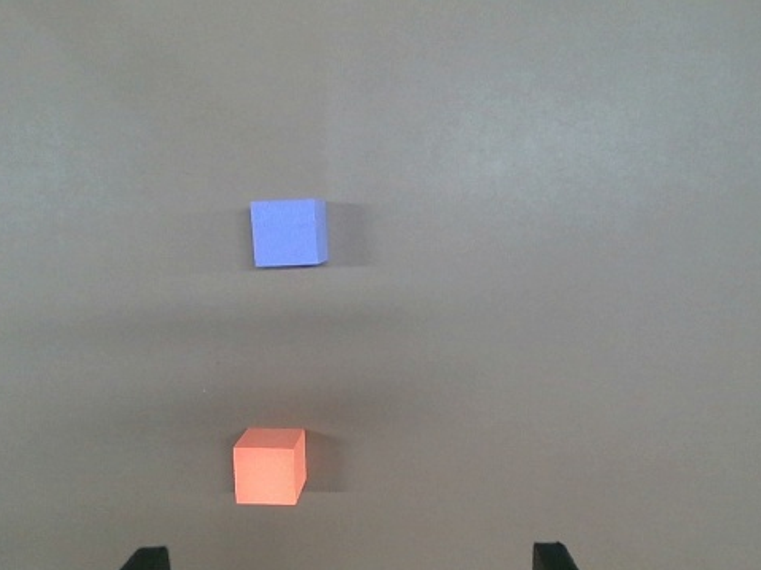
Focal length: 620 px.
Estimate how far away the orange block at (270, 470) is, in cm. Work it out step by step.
Real span: about 7.7 cm
Opposite edges: (270, 429), (270, 504)
Span in pixels = 504 - 429 = 75 px
Distance = focal length * real span / span in pixels = 620 * 7.7 / 75 = 63.7 cm
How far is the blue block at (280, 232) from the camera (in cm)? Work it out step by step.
Real span: about 6.7 cm
Opposite edges: (253, 234), (326, 231)
Span in pixels = sqrt((326 - 253)^2 + (234 - 231)^2) = 73 px
Distance = focal length * real span / span in pixels = 620 * 6.7 / 73 = 56.9 cm
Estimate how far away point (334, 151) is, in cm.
61.0
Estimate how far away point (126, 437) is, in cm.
68.4
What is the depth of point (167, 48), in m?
0.600
